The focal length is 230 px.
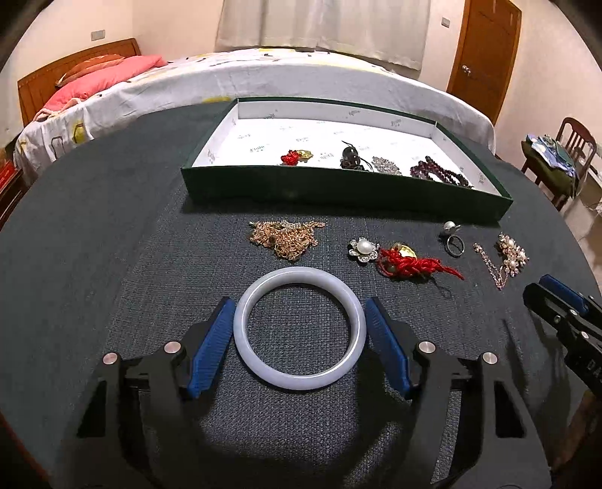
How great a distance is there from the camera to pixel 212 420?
81 mm

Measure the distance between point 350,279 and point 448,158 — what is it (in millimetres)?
283

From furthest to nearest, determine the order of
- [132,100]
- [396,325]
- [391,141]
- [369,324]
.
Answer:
[132,100], [391,141], [369,324], [396,325]

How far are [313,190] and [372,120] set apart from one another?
23.2 centimetres

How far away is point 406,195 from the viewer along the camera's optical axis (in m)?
0.173

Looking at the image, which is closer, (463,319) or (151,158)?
(463,319)

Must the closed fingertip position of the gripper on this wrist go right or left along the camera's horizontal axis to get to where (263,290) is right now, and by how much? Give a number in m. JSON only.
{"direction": "left", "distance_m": 0.021}

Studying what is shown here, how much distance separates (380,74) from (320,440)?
65.4 centimetres

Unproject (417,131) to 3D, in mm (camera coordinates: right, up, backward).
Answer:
(193, 186, -321)

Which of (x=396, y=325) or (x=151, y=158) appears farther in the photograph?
(x=151, y=158)

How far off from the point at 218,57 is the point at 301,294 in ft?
4.111

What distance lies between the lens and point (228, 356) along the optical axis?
10.4 centimetres

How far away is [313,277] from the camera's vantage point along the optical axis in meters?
0.131

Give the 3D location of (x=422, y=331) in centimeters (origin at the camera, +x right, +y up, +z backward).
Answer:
(7.3, -5.3, -11.9)

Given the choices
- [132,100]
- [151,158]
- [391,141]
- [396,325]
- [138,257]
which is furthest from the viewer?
[132,100]

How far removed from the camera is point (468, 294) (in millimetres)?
137

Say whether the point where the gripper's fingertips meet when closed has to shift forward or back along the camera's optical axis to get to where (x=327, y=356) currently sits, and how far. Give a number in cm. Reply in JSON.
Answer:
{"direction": "back", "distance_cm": 2.2}

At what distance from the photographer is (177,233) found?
0.154 m

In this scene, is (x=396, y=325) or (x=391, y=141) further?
(x=391, y=141)

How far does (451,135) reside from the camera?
0.276m

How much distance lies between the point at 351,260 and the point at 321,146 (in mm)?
159

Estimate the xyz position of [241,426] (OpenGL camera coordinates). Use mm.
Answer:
(-28, -86, -81)

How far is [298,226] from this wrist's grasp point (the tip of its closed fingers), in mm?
57

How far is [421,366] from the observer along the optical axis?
0.209 ft

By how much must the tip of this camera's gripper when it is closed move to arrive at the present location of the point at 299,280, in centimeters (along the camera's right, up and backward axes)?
(-0.1, 1.3, -0.1)

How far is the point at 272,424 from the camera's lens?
0.084 meters

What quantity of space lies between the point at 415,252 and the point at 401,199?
46 mm
